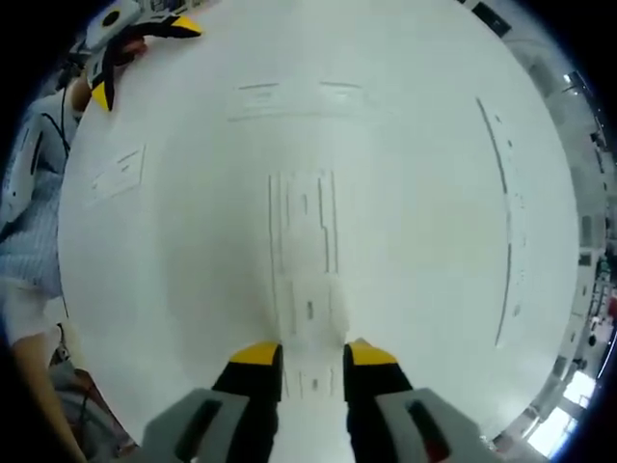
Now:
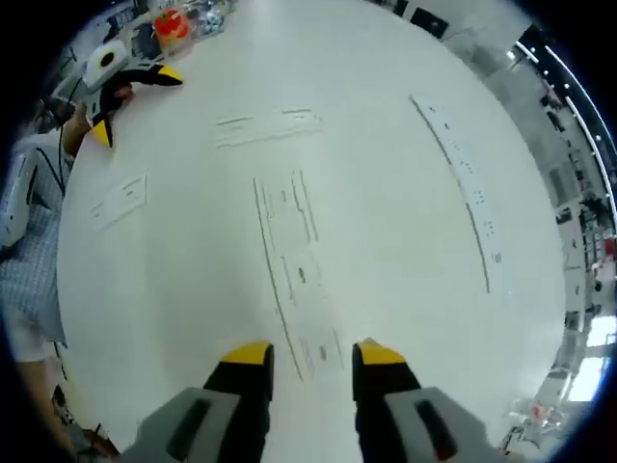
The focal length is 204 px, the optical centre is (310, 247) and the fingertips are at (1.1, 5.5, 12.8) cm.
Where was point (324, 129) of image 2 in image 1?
[373, 116]
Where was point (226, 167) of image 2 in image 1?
[240, 148]
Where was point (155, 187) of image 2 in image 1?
[157, 162]
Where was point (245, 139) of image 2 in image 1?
[270, 113]
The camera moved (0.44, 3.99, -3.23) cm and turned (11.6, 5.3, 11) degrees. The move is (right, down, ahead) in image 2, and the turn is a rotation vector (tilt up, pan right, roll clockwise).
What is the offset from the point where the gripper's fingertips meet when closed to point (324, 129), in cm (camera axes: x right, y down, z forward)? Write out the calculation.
Same point in image 1: (373, 116)
Lens distortion: too large to triangulate
Depth ~ 18.2 cm
Right of the camera ~ 1.4 cm
Down from the camera ~ -12.0 cm
Offset = (right, down, depth) - fingertips = (1.4, -12.0, 18.2) - (1.1, 5.5, 12.8) = (0.3, -17.5, 5.4) cm
Between the fingers? no
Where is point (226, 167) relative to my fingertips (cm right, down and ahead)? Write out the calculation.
Same point in image 1: (240, 148)
Lens distortion: significant, but it mostly cancels in the depth
With the camera's turn undone = (240, 148) rotated by (-11.6, -5.3, -11) degrees = (210, 208)
Parallax in y = 208 - 167 = 41 px
Pixels from centre = 208 - 247 = -39 px
Depth = (focal length * move down - pixels from centre * move ahead) / parallax = (204 * 3.99 - (-39) * (-3.23)) / 41 = (813.96 - 125.97) / 41 = 687.99 / 41 = 16.8 cm
Right of the camera ~ -7.9 cm
Down from the camera ~ -7.5 cm
Offset = (right, down, depth) - fingertips = (-7.9, -7.5, 16.8) - (1.1, 5.5, 12.8) = (-9.0, -13.0, 4.0) cm
Between the fingers? no
